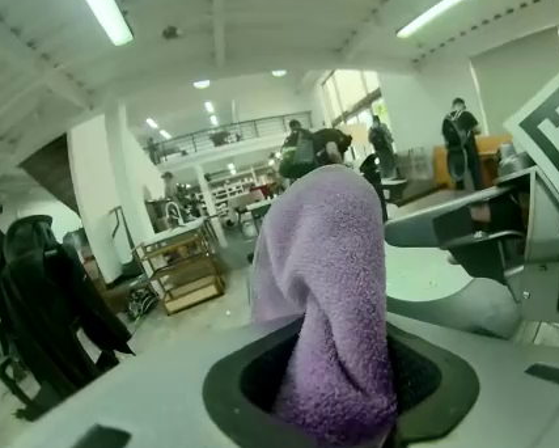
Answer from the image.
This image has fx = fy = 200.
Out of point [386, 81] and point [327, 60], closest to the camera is point [327, 60].
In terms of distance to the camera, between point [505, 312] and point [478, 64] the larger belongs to point [478, 64].
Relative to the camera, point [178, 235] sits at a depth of 8ft.
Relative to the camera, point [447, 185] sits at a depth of 10ft.
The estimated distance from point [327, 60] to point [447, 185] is 11ft.
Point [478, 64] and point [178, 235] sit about 18ft from each other.
